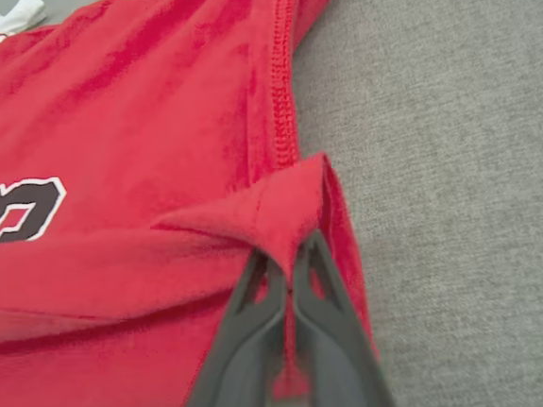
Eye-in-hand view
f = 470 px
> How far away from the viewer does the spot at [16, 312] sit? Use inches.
6.0 in
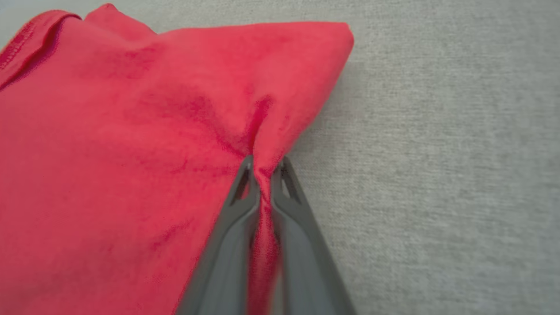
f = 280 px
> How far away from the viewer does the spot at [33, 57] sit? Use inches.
6.0 in
